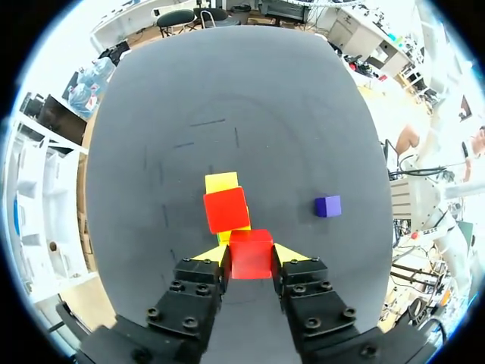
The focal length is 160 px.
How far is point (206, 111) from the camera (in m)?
0.250
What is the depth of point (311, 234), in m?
0.237
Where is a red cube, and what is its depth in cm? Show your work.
Location: (226, 210)
Endpoints: (222, 191), (230, 229)
Span in the image = sqrt((230 - 222)^2 + (229 - 191)^2) = 39 px
True span: about 2.9 cm
Distance = focal length * true span / span in the image = 160 * 2.9 / 39 = 11.9 cm
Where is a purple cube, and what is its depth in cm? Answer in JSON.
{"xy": [327, 206], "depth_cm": 21.5}
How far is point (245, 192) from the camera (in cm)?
23.6
